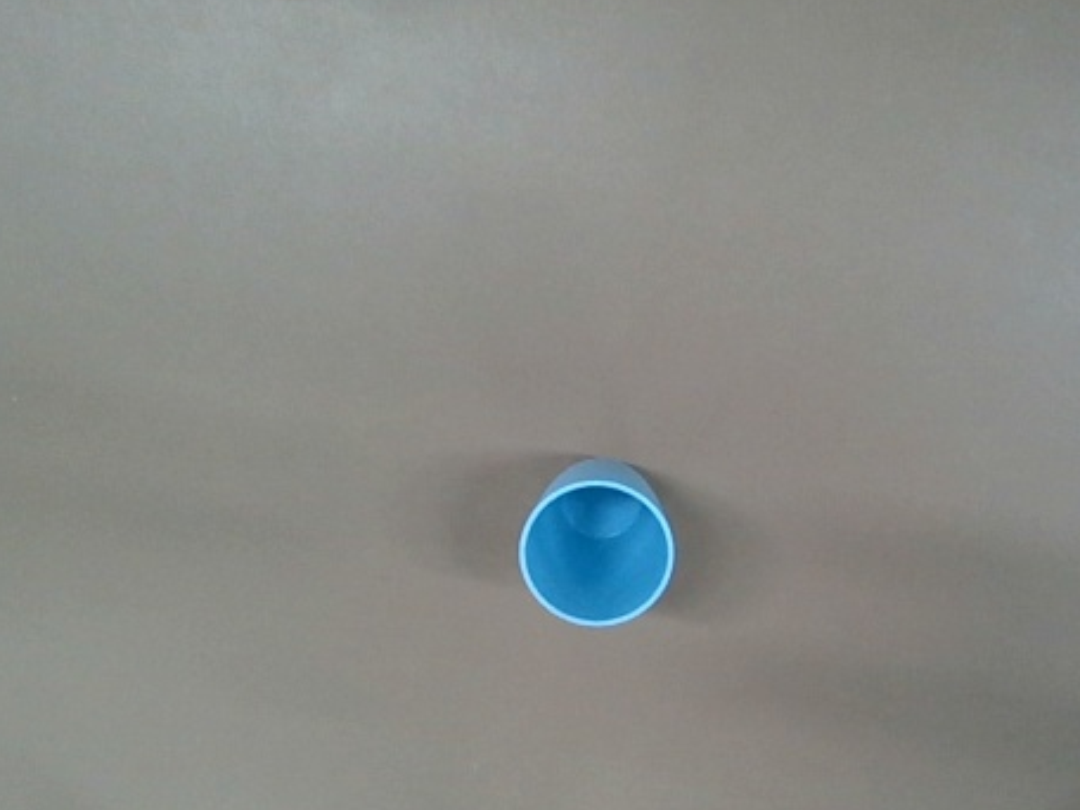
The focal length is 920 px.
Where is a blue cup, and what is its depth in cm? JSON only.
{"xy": [598, 536], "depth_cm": 56.6}
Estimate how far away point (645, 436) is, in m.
0.556
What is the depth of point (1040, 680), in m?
0.590
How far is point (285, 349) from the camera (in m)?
0.550
